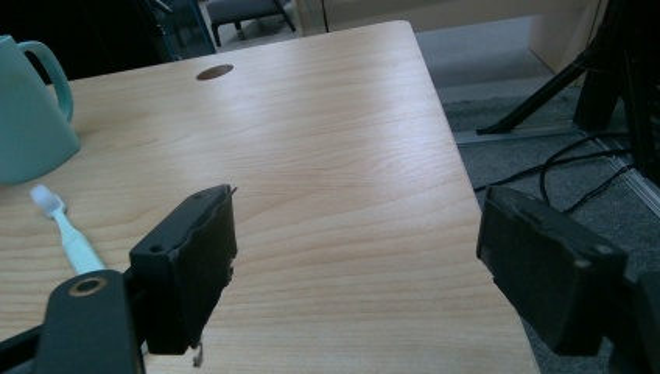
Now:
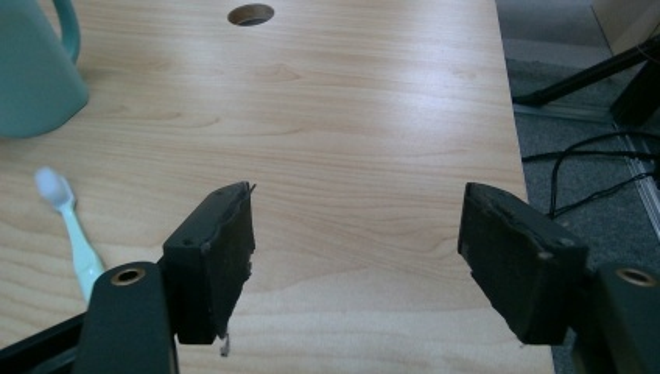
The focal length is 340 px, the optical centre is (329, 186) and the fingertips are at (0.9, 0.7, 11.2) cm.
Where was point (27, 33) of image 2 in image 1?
[28, 91]
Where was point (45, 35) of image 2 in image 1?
[43, 93]
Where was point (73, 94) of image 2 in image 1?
[67, 141]
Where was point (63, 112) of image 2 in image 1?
[57, 157]
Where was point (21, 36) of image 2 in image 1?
[23, 93]
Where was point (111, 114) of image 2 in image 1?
[99, 152]
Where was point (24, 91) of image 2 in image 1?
[24, 138]
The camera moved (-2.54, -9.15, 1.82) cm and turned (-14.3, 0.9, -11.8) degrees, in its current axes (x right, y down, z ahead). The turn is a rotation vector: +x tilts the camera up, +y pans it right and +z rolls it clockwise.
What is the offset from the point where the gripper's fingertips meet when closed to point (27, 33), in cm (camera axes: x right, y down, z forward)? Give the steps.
Match in image 1: (28, 91)
Lens distortion: small
With the camera's turn undone = (28, 91) rotated by (14.3, -0.9, 11.8) degrees = (15, -85)
Disparity in y = -85 − 33 = -118 px
Pixels from centre = -85 − 186 = -271 px
Depth = (focal length × move down − pixels from centre × move ahead) ÷ disparity = (340 × (-9.15) − (-271) × 1.82) ÷ (-118) = (-3111 − (-493.22)) ÷ (-118) = -2617.78 ÷ (-118) = 22.2 cm
Right of the camera ≈ -19.9 cm
Down from the camera ≈ -10.1 cm
From the fingertips = (right, down, depth) − fingertips = (-19.9, -10.1, 22.2) − (0.9, 0.7, 11.2) = (-20.8, -10.8, 11.0) cm
Between the fingers? no
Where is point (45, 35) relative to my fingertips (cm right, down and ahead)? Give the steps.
Match in image 1: (43, 93)
Lens distortion: small
With the camera's turn undone = (43, 93) rotated by (14.3, -0.9, 11.8) degrees = (32, -78)
Disparity in y = -78 − 35 = -113 px
Pixels from centre = -78 − 186 = -264 px
Depth = (focal length × move down − pixels from centre × move ahead) ÷ disparity = (340 × (-9.15) − (-264) × 1.82) ÷ (-113) = (-3111 − (-480.48)) ÷ (-113) = -2630.52 ÷ (-113) = 23.3 cm
Right of the camera ≈ -19.6 cm
Down from the camera ≈ -10.5 cm
From the fingertips = (right, down, depth) − fingertips = (-19.6, -10.5, 23.3) − (0.9, 0.7, 11.2) = (-20.5, -11.2, 12.1) cm
Between the fingers? no
